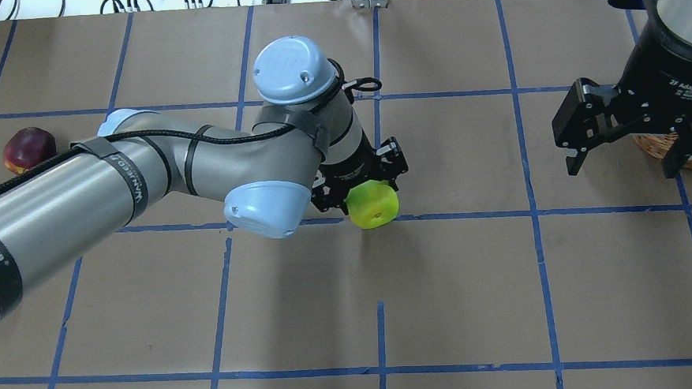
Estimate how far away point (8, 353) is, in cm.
82.8
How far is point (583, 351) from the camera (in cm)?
78.2
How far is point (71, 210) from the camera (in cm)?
41.9
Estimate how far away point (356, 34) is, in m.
1.044
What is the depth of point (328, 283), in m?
0.842
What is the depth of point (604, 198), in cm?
87.4
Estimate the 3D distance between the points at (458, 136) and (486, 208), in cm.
14.5
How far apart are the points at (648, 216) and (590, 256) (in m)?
0.118
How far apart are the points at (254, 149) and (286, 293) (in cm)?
35.6
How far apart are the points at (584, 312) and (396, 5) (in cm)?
66.4
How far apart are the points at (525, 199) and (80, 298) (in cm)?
71.8
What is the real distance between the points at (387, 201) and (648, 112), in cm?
40.4
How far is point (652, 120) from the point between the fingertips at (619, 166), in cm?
9.1
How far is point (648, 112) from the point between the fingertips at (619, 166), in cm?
9.4
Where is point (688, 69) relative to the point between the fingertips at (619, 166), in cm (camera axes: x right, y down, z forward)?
-2.1, -5.1, -15.2
